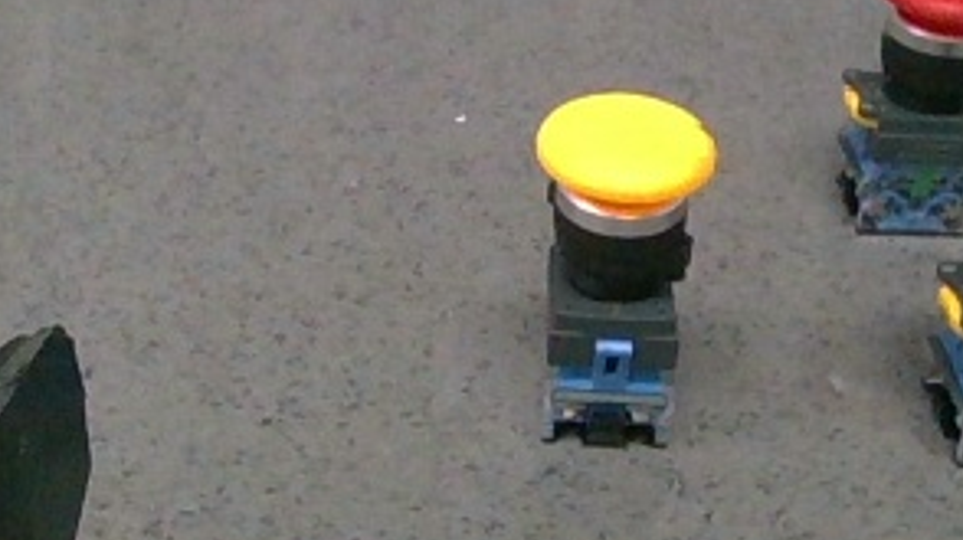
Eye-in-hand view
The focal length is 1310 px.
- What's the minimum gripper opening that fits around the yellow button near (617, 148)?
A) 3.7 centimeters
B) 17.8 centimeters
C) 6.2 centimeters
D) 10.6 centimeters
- A) 3.7 centimeters
